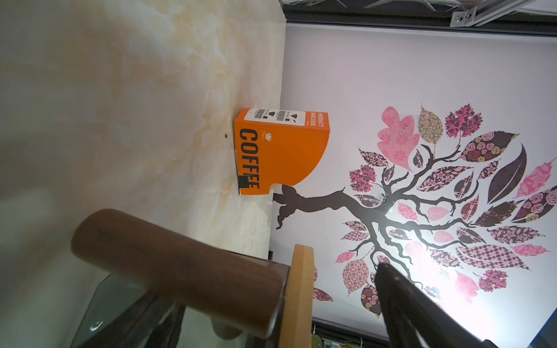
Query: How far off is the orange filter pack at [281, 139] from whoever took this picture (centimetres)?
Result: 24.0 centimetres
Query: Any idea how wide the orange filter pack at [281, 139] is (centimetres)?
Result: 11.4 centimetres
